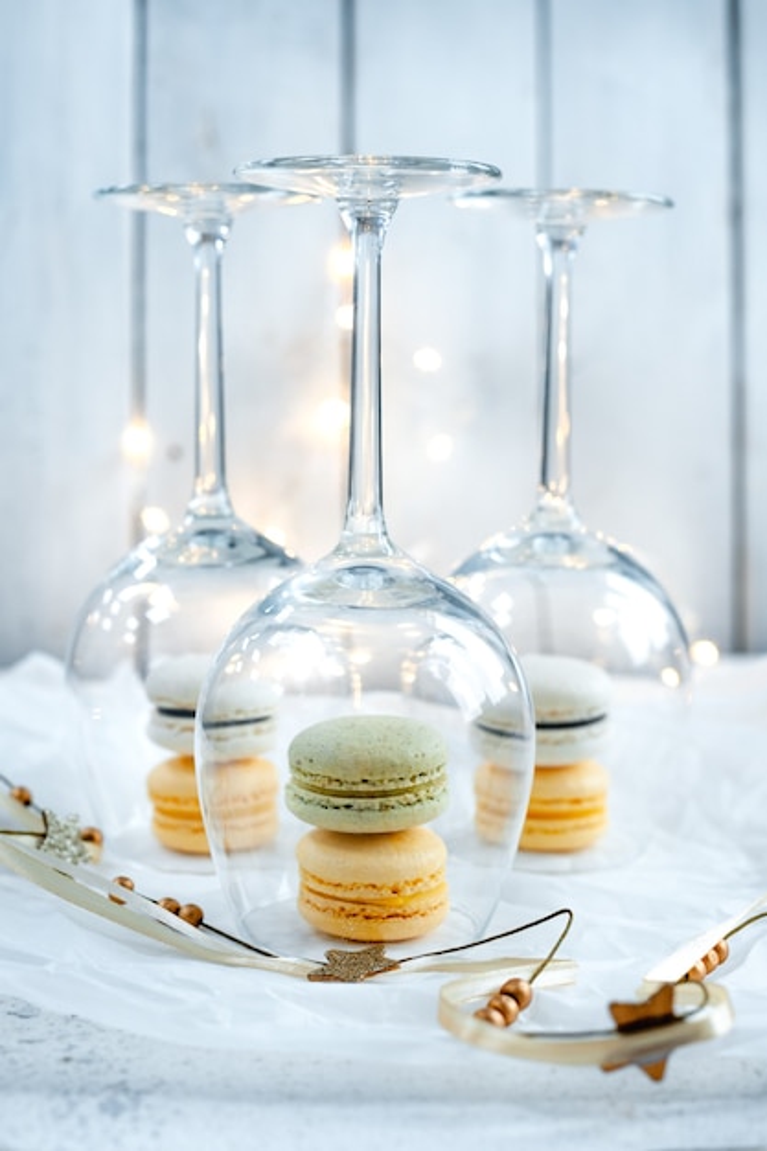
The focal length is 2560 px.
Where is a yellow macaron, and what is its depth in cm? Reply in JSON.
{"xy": [372, 883], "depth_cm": 72.2}
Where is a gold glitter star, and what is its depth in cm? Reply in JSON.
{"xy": [354, 966], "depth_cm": 70.4}
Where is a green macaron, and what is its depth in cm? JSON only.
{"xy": [366, 774], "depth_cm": 71.3}
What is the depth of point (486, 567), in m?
0.84
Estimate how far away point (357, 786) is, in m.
0.71
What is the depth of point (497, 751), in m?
0.74
